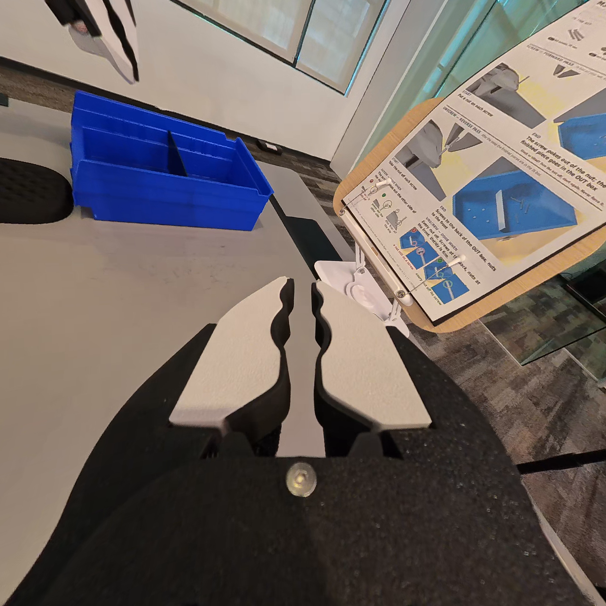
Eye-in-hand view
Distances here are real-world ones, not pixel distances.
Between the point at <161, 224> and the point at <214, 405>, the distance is 47.2 centimetres.
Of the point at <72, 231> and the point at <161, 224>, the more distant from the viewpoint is the point at <161, 224>.
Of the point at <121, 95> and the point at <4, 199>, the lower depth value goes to the point at <4, 199>.
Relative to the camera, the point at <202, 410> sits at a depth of 6.4 centimetres.
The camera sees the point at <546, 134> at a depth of 31.3 centimetres.
